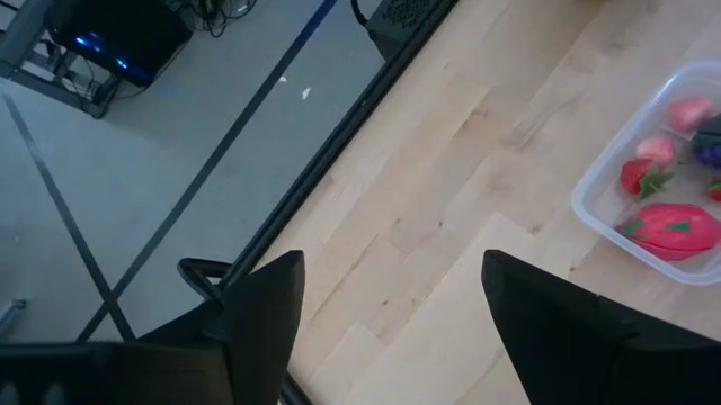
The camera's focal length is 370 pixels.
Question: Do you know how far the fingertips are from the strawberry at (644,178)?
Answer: 32.2 centimeters in a straight line.

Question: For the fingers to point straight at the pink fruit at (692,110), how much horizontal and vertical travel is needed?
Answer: 28.3 centimeters to the right and 2.5 centimeters up should do it.

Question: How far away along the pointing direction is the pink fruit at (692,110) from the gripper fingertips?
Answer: Approx. 23.7 centimeters.

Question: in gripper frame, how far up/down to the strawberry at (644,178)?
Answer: For the arm to point straight at the strawberry at (644,178), its up/down shift in the gripper's own frame is 3.1 centimeters down.

